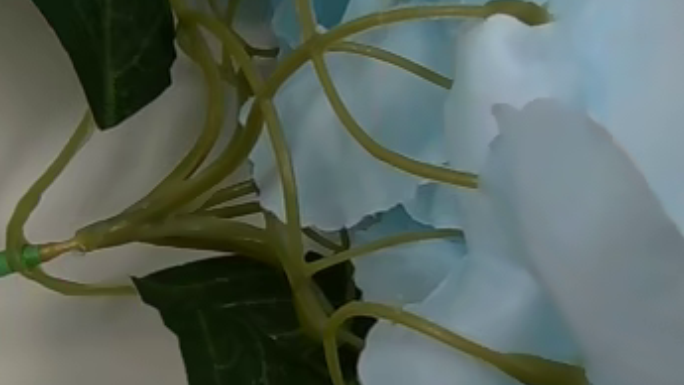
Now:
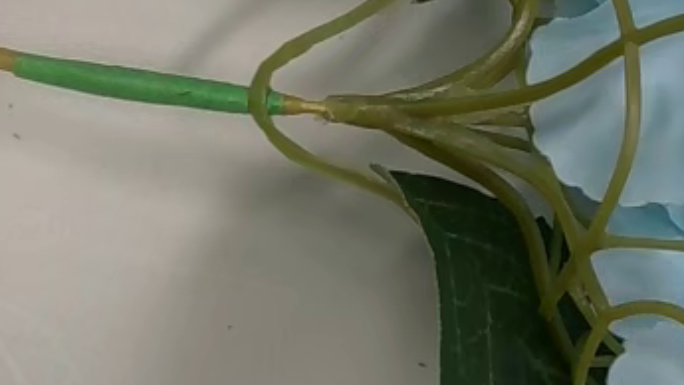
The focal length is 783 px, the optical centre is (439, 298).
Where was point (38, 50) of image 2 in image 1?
out of view
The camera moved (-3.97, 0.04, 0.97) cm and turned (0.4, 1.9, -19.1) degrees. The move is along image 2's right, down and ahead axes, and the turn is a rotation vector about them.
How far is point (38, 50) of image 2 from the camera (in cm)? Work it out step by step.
Same point in image 1: out of view, so can't triangulate
Estimated depth ≈ 11.5 cm
